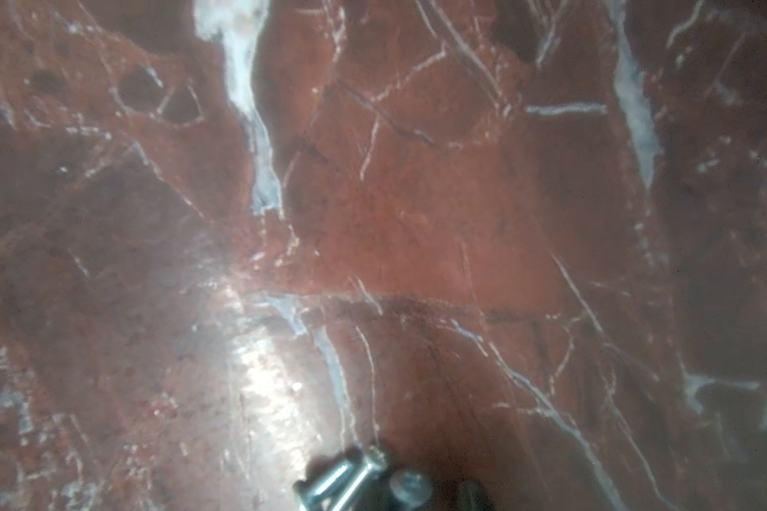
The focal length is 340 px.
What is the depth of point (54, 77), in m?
0.10
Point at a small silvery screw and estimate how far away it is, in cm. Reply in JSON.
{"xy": [373, 465], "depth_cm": 9.5}
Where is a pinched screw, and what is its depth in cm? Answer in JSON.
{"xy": [312, 492], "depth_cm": 9.5}
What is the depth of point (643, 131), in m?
0.09
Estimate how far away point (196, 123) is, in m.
0.10
